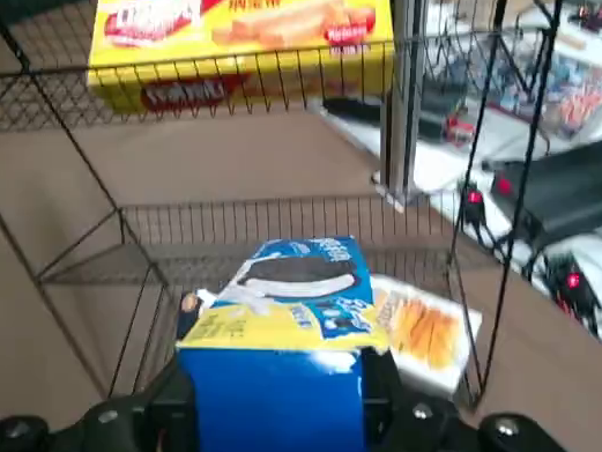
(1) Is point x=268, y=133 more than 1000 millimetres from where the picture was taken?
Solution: no
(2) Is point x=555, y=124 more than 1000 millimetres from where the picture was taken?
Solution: no
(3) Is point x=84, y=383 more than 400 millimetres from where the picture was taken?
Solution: yes
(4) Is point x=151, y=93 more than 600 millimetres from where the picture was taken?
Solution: no
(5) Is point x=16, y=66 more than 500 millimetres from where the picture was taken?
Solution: yes
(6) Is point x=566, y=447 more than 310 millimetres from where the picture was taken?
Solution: yes
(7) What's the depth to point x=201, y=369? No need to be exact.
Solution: 119 millimetres
